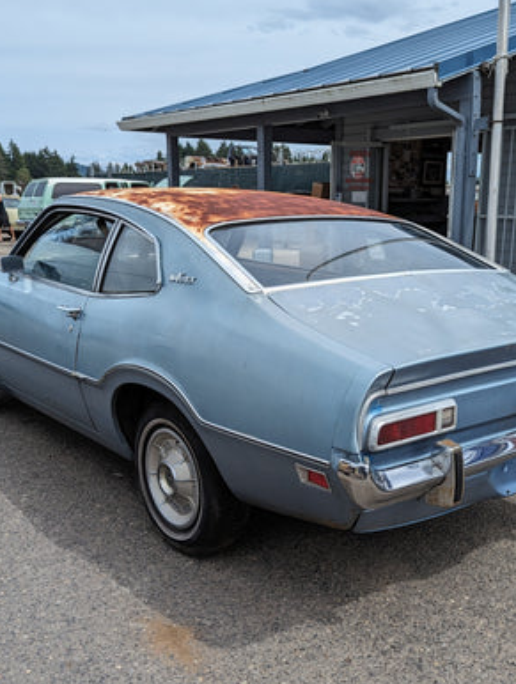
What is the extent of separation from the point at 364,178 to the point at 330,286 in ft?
31.5

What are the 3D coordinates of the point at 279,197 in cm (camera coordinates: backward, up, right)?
(-430, 79, 12)

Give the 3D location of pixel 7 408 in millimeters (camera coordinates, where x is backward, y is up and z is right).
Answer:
(-5685, -484, -1811)

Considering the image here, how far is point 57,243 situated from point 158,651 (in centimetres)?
255

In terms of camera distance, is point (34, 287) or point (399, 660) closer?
point (399, 660)

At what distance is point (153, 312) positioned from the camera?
3.40m

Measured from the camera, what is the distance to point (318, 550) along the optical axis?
11.4ft

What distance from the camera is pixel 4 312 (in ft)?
15.3

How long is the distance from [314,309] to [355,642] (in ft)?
4.07

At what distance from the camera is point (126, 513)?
3.85m

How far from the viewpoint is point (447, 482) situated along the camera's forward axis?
2.57 meters

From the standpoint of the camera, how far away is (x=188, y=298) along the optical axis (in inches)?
129

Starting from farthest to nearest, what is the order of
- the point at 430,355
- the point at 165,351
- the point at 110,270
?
the point at 110,270
the point at 165,351
the point at 430,355

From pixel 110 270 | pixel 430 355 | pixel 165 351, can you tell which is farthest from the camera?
pixel 110 270

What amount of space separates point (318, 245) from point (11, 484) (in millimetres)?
2094

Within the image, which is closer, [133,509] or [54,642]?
[54,642]

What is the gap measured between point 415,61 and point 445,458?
7.31 m

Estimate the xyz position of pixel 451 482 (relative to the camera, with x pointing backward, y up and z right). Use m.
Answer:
(-2.57, -0.47, 0.65)

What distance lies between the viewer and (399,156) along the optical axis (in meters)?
12.7

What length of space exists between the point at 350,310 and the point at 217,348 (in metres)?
0.53

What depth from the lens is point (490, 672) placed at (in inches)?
101

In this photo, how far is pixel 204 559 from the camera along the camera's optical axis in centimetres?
337

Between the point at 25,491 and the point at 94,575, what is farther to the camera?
the point at 25,491
